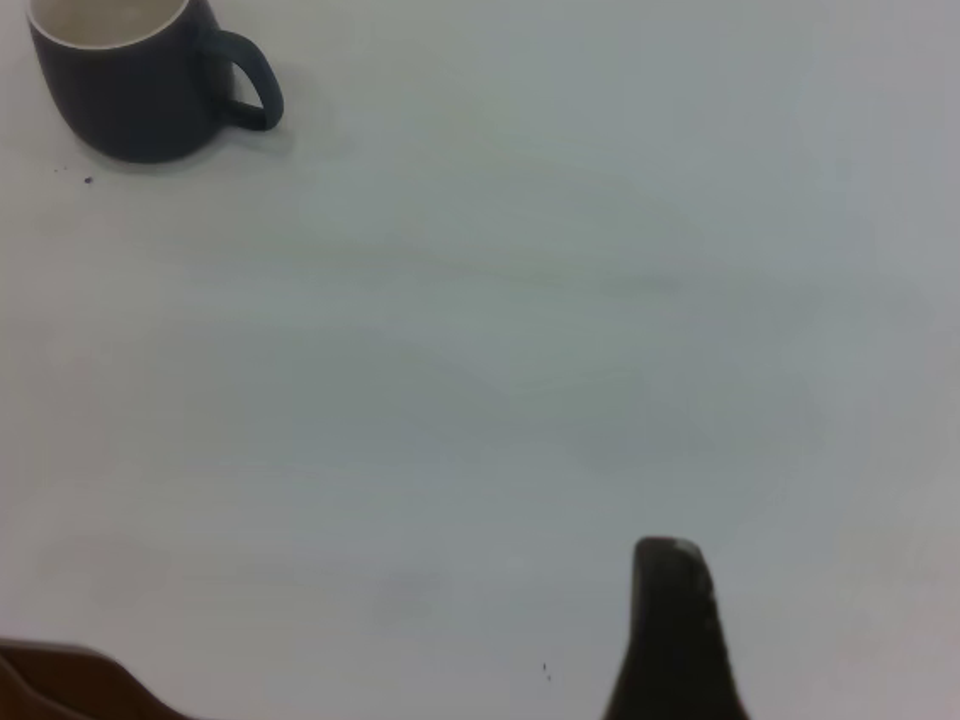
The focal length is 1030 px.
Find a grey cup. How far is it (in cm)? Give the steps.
Position in the image: (133, 53)
Edges: (46, 80), (215, 23)
Apparent span = √((215 - 46)² + (80 - 23)²) = 178 px
Physical span ≈ 8.9 cm
Distance = focal length · physical span / apparent span = 1030 · 8.9 / 178 = 51.5 cm
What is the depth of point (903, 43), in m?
0.63
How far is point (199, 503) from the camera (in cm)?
48.3
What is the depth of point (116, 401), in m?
0.51
